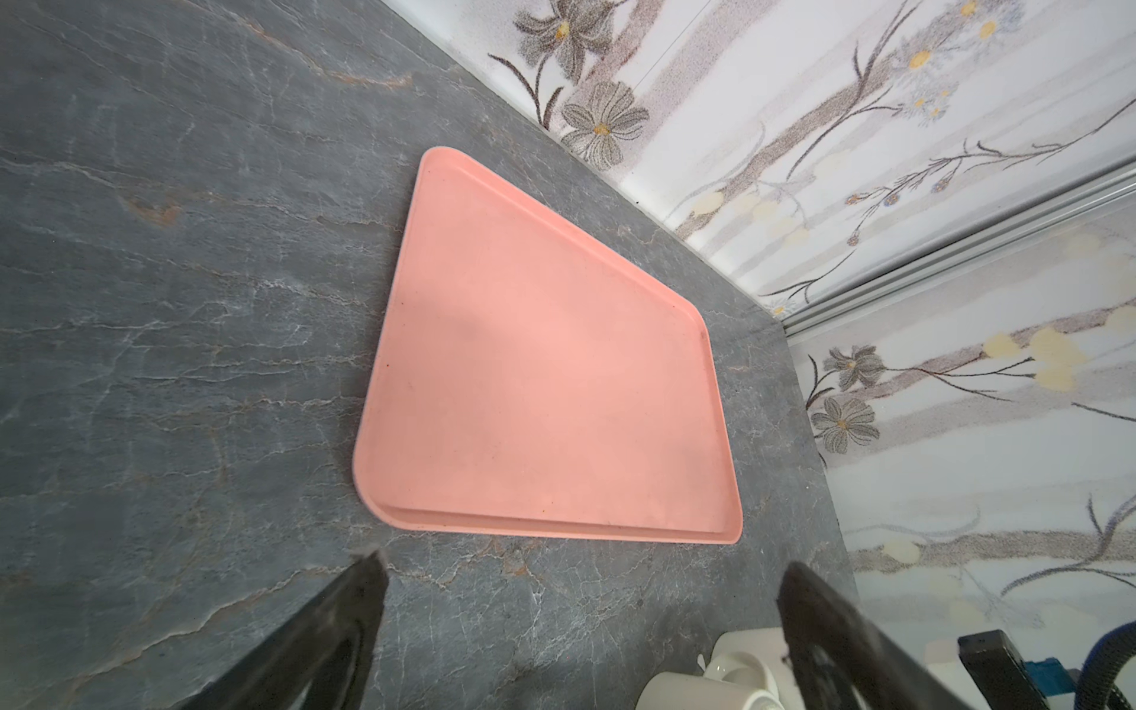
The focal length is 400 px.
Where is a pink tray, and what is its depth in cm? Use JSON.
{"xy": [542, 410], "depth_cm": 30.0}
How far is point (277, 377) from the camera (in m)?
0.198
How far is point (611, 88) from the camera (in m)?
0.461
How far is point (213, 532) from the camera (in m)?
0.165
